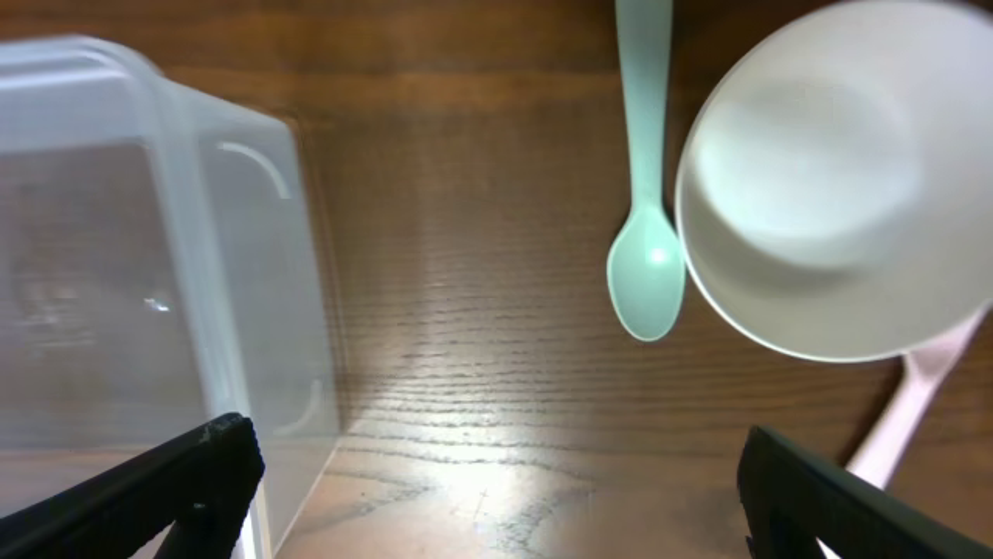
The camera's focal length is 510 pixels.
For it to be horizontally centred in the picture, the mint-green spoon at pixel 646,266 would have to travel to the left.
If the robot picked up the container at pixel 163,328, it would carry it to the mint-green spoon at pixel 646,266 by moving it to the right in the frame.
